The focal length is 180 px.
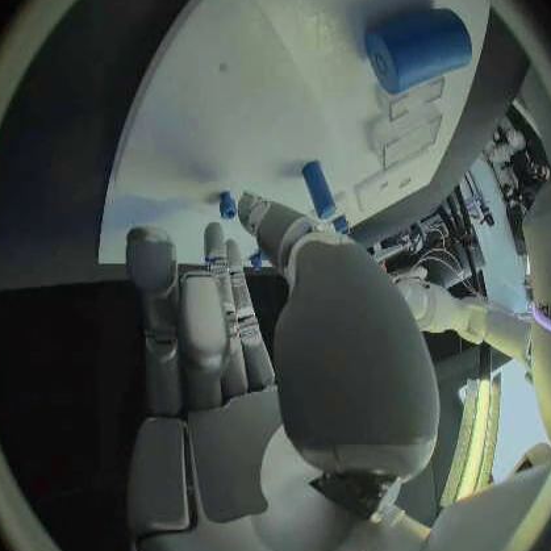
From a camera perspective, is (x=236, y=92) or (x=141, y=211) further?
(x=141, y=211)

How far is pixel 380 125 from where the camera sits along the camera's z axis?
0.12m

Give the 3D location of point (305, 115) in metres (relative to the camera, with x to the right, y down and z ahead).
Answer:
(0.020, -0.088, 0.102)

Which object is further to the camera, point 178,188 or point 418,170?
point 418,170

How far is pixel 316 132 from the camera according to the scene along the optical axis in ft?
0.39

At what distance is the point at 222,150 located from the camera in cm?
10.4

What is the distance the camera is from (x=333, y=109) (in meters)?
0.10

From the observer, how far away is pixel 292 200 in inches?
7.51

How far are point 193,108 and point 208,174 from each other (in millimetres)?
45

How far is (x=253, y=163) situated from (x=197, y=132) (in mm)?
49

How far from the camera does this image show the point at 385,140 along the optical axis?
0.391 feet

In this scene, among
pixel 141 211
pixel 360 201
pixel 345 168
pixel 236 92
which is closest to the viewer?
pixel 236 92

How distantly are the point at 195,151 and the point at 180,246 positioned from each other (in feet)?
0.37

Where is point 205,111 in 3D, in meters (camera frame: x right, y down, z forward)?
(-0.038, -0.072, 0.077)

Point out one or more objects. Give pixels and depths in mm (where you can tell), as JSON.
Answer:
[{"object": "peg", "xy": [320, 188], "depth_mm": 127}, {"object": "thick cylinder", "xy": [420, 51]}]

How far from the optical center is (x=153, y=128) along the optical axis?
0.07 meters

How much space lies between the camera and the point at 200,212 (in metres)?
0.15
